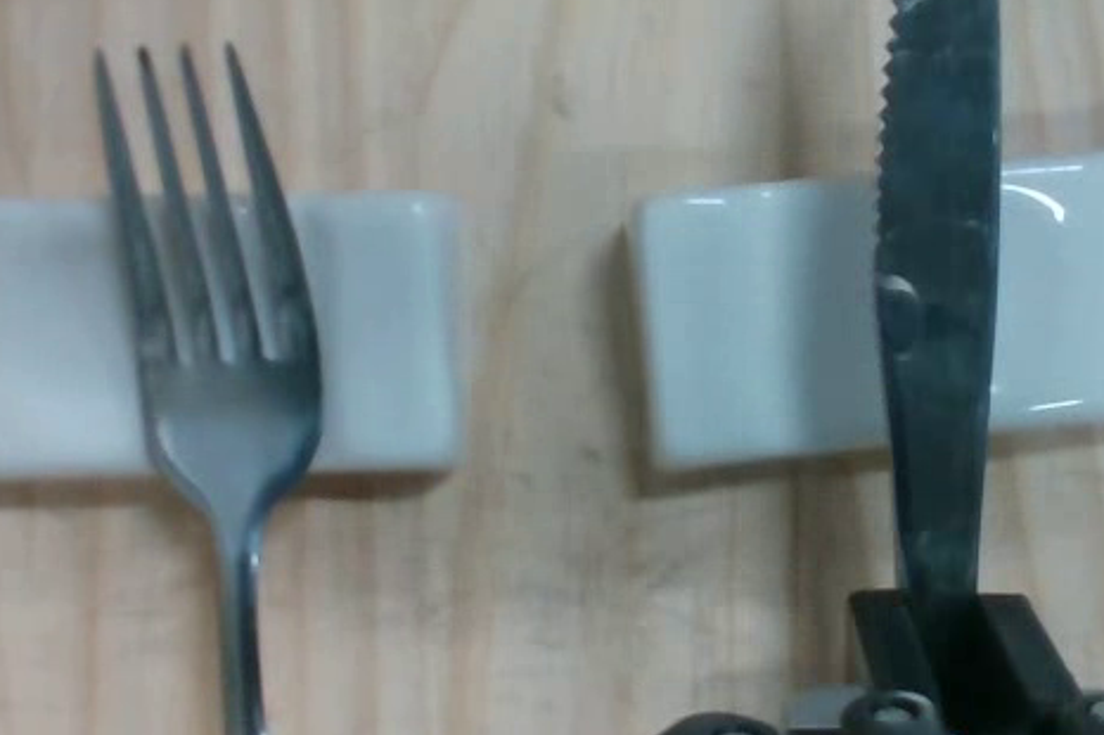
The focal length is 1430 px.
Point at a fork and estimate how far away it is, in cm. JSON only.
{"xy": [214, 356], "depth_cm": 21.3}
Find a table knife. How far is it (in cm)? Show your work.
Location: (939, 252)
Opposite edges: (878, 227), (999, 231)
Apparent size = √((999 - 878)² + (231 - 227)²) = 121 px
Physical size ≈ 1.5 cm
Depth = focal length × physical size / apparent size = 1430 × 1.5 / 121 = 17.7 cm
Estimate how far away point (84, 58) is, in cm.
23.1
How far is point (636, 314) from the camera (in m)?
0.222
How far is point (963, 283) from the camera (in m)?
0.178
